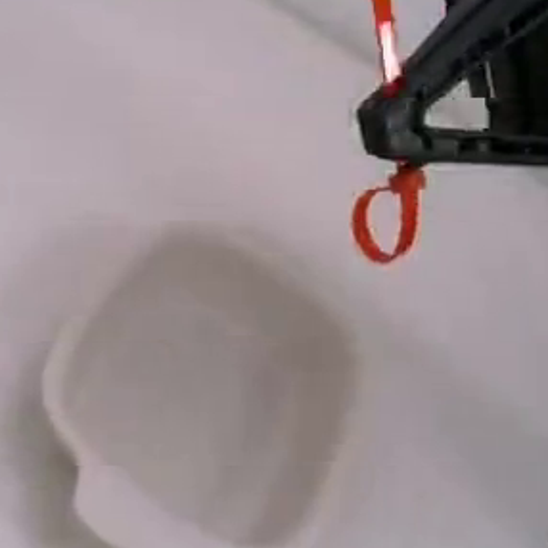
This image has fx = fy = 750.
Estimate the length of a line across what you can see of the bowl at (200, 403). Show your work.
Real span ≈ 13.9 cm
Opposite edges: (83, 320), (322, 508)
Apparent span = √((322 - 83)² + (508 - 320)²) = 304 px
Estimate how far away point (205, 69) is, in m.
0.675
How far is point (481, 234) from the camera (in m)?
0.693
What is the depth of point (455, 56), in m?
0.215
